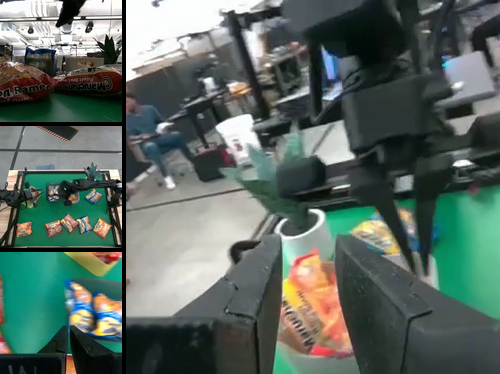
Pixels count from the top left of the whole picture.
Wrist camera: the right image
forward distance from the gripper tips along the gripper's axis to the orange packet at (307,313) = 9.3 inches
